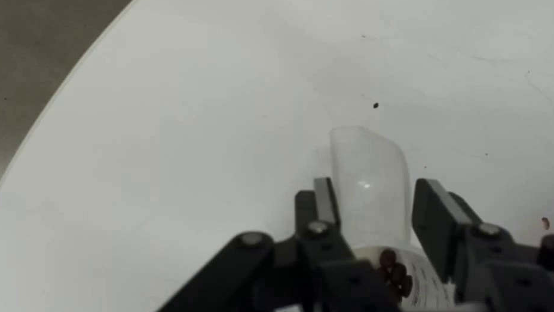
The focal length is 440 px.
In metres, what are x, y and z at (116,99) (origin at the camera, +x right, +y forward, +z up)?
(-0.088, 0.245, 0.031)

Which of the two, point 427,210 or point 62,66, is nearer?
point 427,210

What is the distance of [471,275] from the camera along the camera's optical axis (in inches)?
4.88

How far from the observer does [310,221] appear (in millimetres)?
140

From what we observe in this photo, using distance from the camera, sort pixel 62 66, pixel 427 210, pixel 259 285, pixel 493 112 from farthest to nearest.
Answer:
pixel 62 66, pixel 493 112, pixel 427 210, pixel 259 285

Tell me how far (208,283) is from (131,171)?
162mm

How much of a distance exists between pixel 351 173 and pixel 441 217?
0.086 metres

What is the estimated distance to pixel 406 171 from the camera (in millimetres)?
238

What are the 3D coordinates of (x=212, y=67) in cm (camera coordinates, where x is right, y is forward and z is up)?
(-3.5, 24.1, 4.8)

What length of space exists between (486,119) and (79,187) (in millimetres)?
229

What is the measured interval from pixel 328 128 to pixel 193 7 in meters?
0.098

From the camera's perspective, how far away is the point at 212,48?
240 millimetres

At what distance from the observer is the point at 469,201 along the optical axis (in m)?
0.238

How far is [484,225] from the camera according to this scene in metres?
0.130

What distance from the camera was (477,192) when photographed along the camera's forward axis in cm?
23.8

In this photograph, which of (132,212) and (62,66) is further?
(62,66)

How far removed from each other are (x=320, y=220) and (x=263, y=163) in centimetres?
11.5

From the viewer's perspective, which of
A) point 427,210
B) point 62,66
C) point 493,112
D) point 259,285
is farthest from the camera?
point 62,66

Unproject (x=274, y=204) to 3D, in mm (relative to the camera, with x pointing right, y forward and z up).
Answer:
(-1, 245, -27)

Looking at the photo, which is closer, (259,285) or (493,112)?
(259,285)

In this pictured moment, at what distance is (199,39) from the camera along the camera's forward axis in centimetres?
24.0

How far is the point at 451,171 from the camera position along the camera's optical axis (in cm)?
23.8

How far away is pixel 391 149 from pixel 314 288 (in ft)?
0.477
